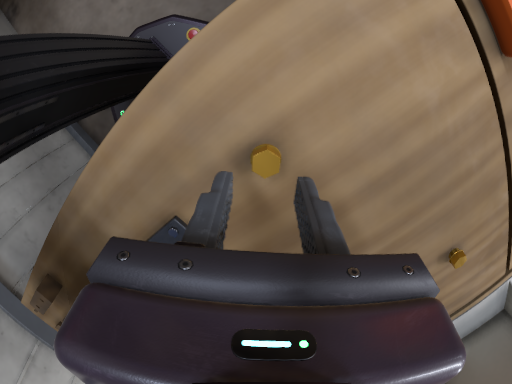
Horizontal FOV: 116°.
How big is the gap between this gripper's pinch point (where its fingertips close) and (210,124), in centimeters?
7.8

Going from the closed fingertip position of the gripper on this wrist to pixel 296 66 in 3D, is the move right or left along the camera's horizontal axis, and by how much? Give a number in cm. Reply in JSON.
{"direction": "right", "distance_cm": 2.6}

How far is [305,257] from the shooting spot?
0.076m

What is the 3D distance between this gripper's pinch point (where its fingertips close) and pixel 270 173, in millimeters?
39

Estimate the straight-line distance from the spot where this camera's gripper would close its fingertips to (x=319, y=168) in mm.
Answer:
78

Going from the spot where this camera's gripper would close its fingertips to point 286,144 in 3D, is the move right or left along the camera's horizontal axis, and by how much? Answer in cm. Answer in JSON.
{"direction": "right", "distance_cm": 2.0}

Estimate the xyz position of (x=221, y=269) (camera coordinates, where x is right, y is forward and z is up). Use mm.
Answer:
(-10, 69, -22)

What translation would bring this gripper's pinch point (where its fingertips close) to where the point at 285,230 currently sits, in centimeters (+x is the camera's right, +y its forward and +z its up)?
(2.5, 9.0, -4.2)

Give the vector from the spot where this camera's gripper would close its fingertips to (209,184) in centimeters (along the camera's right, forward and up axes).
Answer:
(-4.8, 6.6, 0.4)

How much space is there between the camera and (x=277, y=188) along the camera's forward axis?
0.757 ft

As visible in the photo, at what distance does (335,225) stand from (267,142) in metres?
0.115

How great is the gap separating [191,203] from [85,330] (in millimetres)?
198

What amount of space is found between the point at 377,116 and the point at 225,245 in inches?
7.78

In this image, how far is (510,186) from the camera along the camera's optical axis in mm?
227

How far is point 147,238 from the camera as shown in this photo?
0.868 ft

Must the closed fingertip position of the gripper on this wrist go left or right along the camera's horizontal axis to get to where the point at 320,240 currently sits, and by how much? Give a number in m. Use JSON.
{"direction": "right", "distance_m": 0.022}

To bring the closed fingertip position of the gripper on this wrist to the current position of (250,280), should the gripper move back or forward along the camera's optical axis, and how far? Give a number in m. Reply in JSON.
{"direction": "back", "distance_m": 0.097}

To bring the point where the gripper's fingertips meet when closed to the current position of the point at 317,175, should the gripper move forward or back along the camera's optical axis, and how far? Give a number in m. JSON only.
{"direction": "forward", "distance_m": 0.060}

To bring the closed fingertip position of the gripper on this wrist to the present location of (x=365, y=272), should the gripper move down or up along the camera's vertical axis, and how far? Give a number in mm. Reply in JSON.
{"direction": "down", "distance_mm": 28}

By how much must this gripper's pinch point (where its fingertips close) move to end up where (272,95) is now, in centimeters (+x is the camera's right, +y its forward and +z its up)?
(0.8, 2.6, 7.3)
